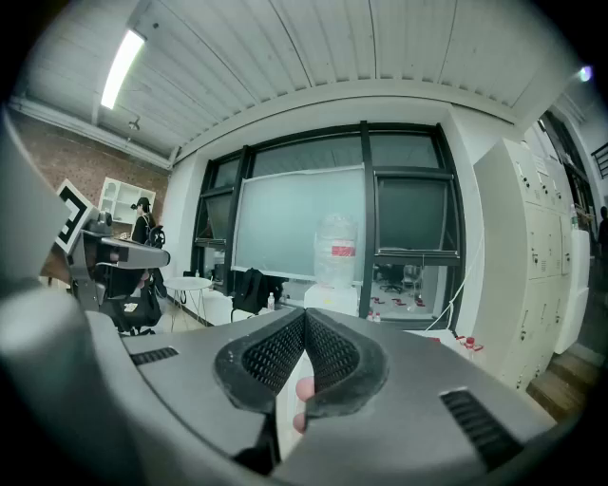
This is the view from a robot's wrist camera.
**Which sits in front relative to the camera, point [341, 165] or the bottle at [336, 251]?**
The bottle at [336, 251].

**Between point [408, 259] and the bottle at [336, 251], how far is it? A rough figure will do.**
81 cm.

**What's farther from the viewpoint: point [288, 220] or point [178, 209]?**
Point [178, 209].

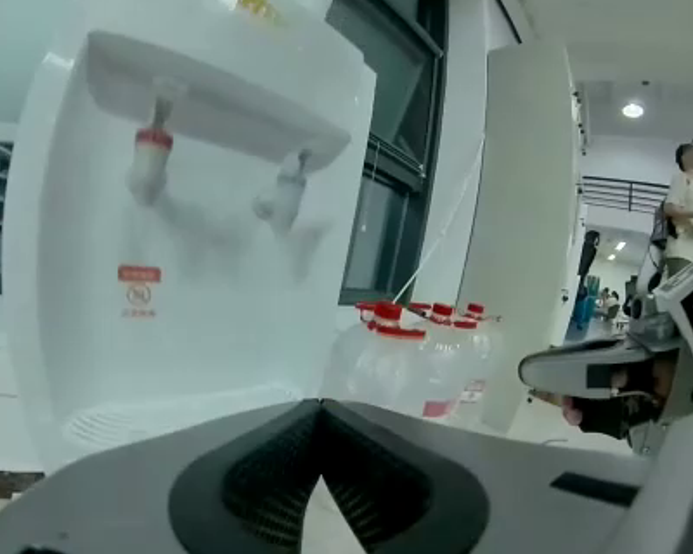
**Which sits in front relative to the camera, point [420, 40] or the dispenser at [193, 206]?**
The dispenser at [193, 206].

**Between point [161, 338] and the dispenser at [193, 206], how far is it? A rough figure will do.**
12 cm.

**What's farther from the viewpoint: point [196, 44] or point [437, 42]?**
Point [437, 42].

